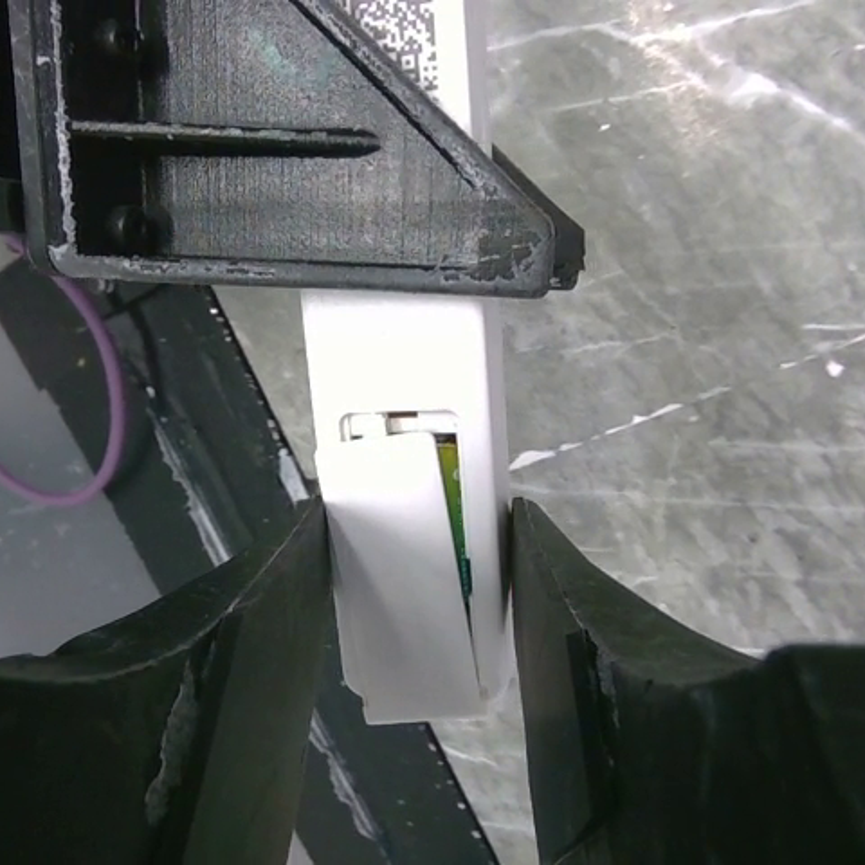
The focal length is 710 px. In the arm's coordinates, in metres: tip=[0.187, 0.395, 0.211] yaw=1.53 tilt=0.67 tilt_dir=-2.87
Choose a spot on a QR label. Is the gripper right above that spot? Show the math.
QR label: at (409, 49)
Going straight down, the gripper lands at: (420, 517)
Offset right in the image ≈ 0.002 m
Offset up in the image ≈ 0.087 m
Image right, in the arm's axes = (cos(yaw), sin(yaw)) = (cos(1.53), sin(1.53)) = (0.041, 0.999)
Image up, in the arm's axes = (-sin(yaw), cos(yaw)) = (-0.999, 0.041)
Move = offset right · image right + offset up · image up = 0.002 · (0.041, 0.999) + 0.087 · (-0.999, 0.041) = (-0.087, 0.006) m
Goal = tip + move = (0.187, 0.395) + (-0.087, 0.006) = (0.100, 0.401) m
Length of the move = √((-0.087)² + 0.006²) = 0.087 m
Lined up (within 0.02 m)? 0.087 ≥ 0.02, so no
